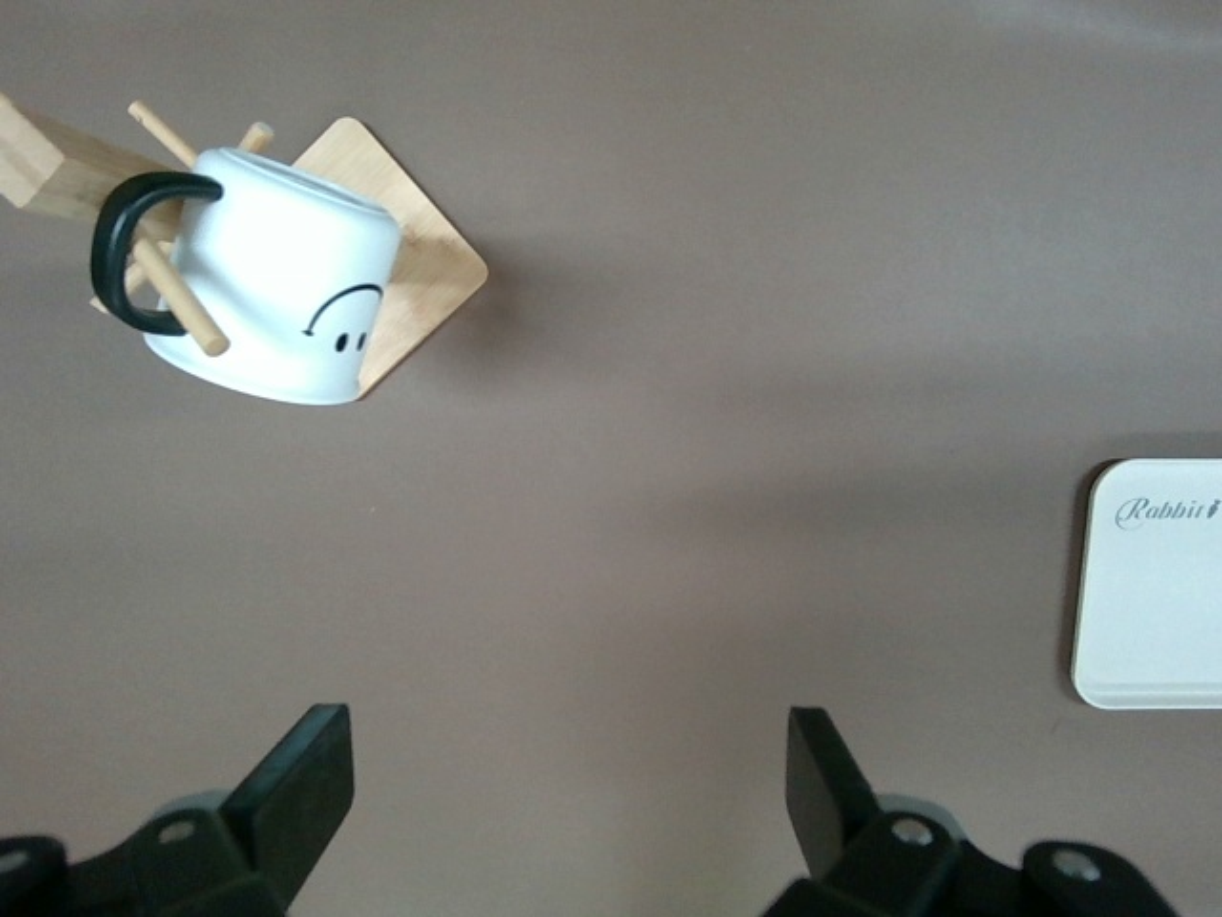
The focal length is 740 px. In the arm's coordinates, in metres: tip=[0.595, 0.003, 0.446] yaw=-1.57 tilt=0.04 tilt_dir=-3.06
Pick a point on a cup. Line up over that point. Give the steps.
Cup: pixel (289, 287)
Where the gripper would land: (603, 472)
Offset right in the image ≈ -0.121 m
Offset up in the image ≈ 0.120 m
Image right, in the arm's axes = (cos(yaw), sin(yaw)) = (cos(-1.57), sin(-1.57)) = (0.001, -1.000)
Image up, in the arm's axes = (-sin(yaw), cos(yaw)) = (1.000, 0.001)
Move = offset right * image right + offset up * image up = -0.121 * (0.001, -1.000) + 0.120 * (1.000, 0.001) = (0.120, 0.121) m
Target = tip + move = (0.595, 0.003) + (0.120, 0.121) = (0.715, 0.124) m
Length of the move = sqrt(0.120^2 + 0.121^2) = 0.170 m
Lined up already (within 0.02 m)? 0.170 >= 0.02, so no
